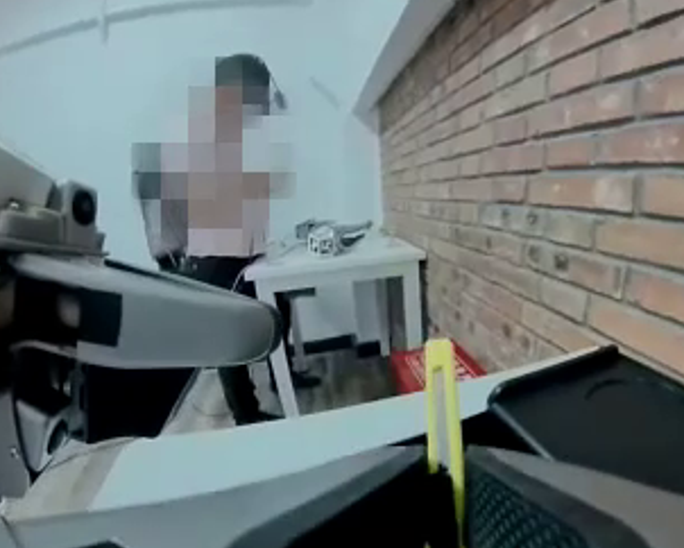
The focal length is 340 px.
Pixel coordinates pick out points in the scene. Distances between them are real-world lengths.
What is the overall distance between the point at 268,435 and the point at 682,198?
0.50 meters

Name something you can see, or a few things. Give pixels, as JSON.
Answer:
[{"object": "knife", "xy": [440, 460]}]

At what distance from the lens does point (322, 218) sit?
76.54 inches

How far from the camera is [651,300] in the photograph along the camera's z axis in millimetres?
287

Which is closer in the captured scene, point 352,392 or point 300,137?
point 352,392

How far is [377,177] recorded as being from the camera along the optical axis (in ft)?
6.06

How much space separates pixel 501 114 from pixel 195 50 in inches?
75.70

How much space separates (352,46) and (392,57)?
644 millimetres

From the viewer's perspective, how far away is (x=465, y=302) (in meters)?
0.85

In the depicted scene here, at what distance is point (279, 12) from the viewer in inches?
69.13

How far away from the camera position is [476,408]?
1.052 feet

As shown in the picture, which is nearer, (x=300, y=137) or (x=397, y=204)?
(x=397, y=204)

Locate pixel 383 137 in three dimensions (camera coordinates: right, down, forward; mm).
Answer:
(187, -697, 1684)

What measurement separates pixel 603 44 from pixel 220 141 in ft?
4.02

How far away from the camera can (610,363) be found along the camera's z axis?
0.698 feet

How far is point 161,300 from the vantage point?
0.431 ft

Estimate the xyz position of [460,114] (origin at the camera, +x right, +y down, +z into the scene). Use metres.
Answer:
(0.277, -0.407, 0.778)
